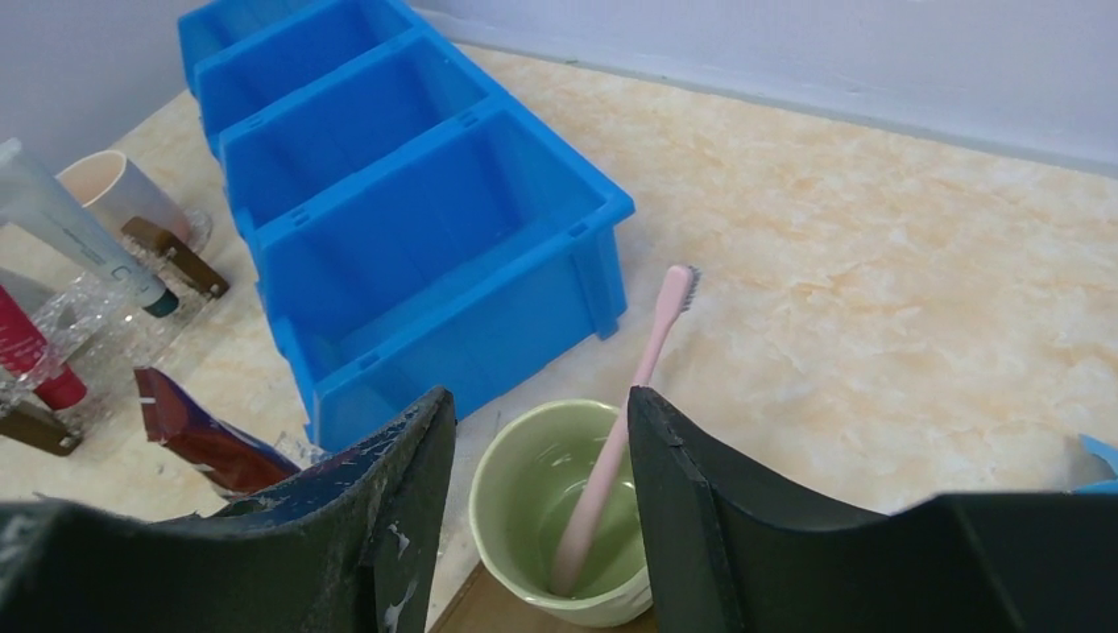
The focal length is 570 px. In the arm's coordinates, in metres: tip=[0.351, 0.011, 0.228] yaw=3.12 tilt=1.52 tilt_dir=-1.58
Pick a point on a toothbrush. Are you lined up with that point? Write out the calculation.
Toothbrush: pixel (584, 514)
Going straight down, the gripper lands at: (620, 571)
Gap right in the picture ~ -0.010 m
Gap up in the picture ~ 0.013 m
Picture right, in the arm's axes = (cos(yaw), sin(yaw)) = (cos(3.12), sin(3.12)) = (-1.000, 0.022)
Picture up, in the arm's axes = (-sin(yaw), cos(yaw)) = (-0.022, -1.000)
Move = gap right * picture right + gap up * picture up = -0.010 * (-1.000, 0.022) + 0.013 * (-0.022, -1.000) = (0.010, -0.013) m
Target = tip + move = (0.351, 0.011) + (0.010, -0.013) = (0.361, -0.002) m
Distance to move = sqrt(0.010**2 + (-0.013)**2) = 0.016 m
Lined up (within 0.02 m)? 0.016 < 0.02, so yes
